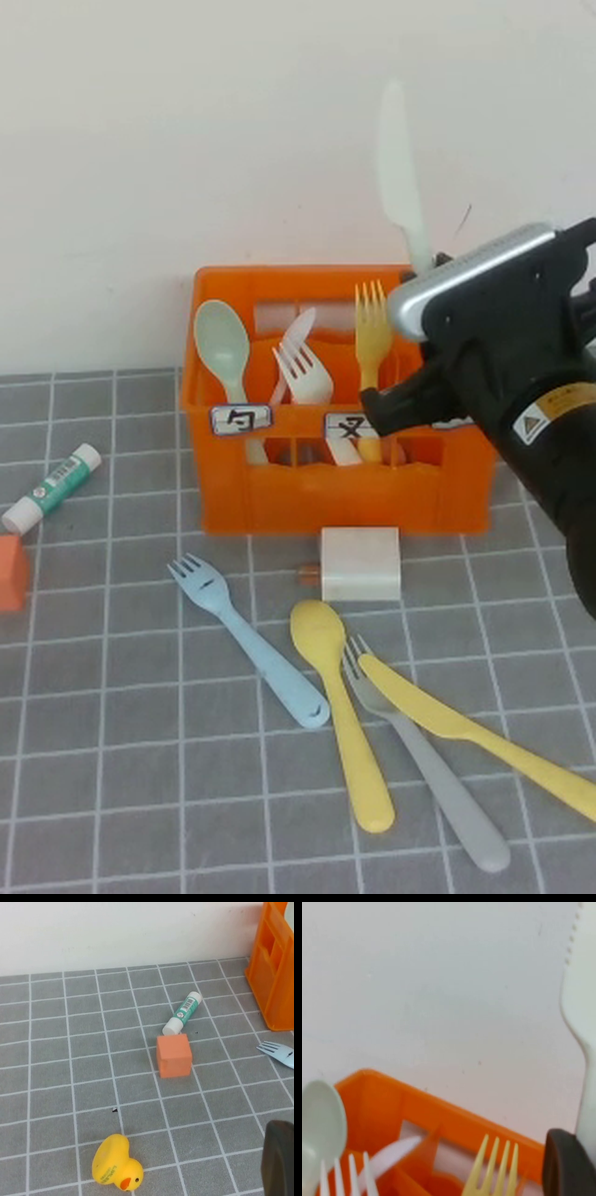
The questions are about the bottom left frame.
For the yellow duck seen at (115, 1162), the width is 1.9 in.
